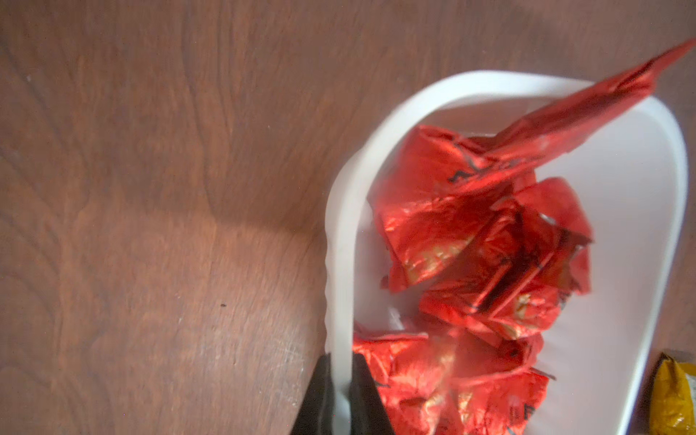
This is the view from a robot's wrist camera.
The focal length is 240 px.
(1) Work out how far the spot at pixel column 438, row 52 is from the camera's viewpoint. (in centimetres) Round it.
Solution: The camera is 14 cm from the spot at pixel column 438, row 52.
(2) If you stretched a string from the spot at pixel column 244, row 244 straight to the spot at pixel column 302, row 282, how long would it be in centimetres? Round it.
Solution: Around 4 cm, point to point.
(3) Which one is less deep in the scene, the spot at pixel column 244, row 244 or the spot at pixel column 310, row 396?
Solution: The spot at pixel column 310, row 396 is closest.
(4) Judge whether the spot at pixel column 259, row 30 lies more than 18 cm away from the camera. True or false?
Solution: false
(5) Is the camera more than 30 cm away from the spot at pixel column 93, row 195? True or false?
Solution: false
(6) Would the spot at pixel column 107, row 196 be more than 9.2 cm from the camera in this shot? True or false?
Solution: true
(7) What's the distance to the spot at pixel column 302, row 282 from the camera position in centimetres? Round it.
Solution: 15 cm or so.
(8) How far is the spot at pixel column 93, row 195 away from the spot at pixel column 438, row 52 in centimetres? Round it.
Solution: I'd say 20 cm.
